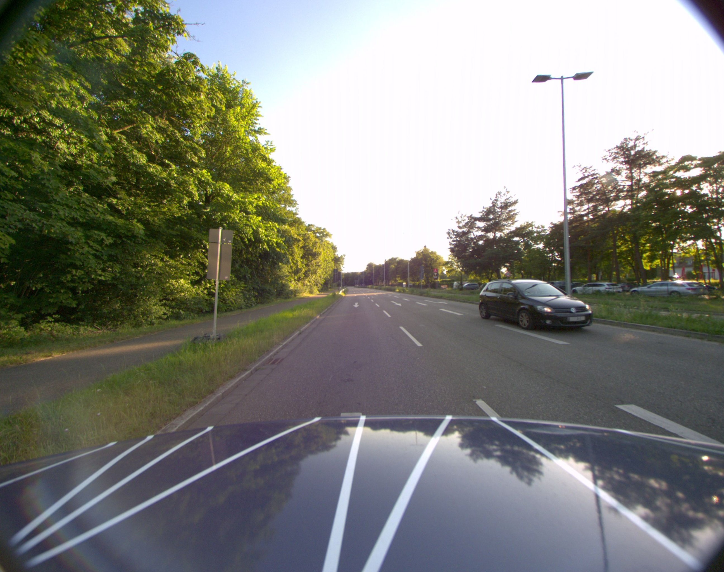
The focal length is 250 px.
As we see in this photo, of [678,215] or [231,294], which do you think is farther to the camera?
[678,215]

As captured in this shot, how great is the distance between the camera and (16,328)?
21.6ft

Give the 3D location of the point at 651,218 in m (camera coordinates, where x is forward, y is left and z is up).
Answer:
(29.76, -33.76, 8.18)

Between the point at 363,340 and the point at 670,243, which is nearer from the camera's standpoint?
the point at 363,340

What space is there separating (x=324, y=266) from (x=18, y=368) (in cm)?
4309

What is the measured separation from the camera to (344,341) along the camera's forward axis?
25.1ft

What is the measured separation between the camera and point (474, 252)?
3736 centimetres

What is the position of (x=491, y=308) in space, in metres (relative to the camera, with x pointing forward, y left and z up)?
(9.68, -4.88, -0.75)

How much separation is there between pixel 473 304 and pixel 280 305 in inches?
571

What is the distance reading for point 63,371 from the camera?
492cm

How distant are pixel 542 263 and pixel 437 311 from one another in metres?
45.7

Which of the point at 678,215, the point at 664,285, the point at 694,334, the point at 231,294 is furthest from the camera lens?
the point at 678,215

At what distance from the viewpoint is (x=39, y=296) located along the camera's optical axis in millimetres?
6717

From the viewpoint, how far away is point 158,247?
946 centimetres

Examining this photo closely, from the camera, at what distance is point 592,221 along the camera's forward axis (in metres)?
37.9

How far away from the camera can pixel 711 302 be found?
16.5 metres

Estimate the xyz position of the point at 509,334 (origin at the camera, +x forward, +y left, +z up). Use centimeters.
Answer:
(776, -447, -139)

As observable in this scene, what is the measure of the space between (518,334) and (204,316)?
13558mm

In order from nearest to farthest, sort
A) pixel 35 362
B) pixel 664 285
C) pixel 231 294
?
pixel 35 362, pixel 231 294, pixel 664 285

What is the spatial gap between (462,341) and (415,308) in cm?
963

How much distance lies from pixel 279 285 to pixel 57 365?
1738 cm

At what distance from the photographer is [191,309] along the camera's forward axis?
11174mm

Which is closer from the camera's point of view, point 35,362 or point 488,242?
point 35,362
